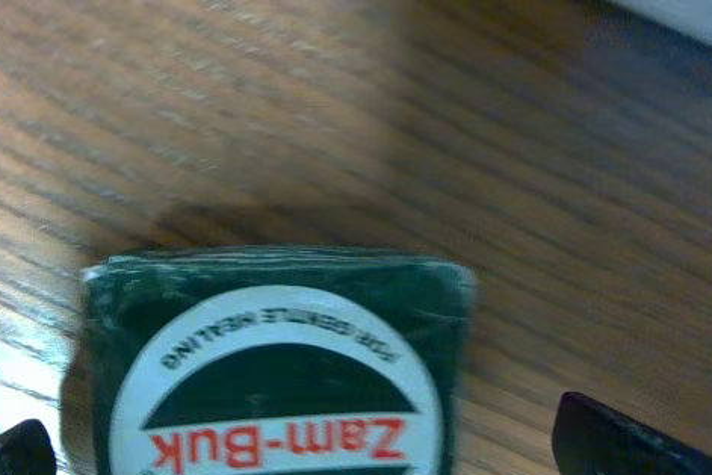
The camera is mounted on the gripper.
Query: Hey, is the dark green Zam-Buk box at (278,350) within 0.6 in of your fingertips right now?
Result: No
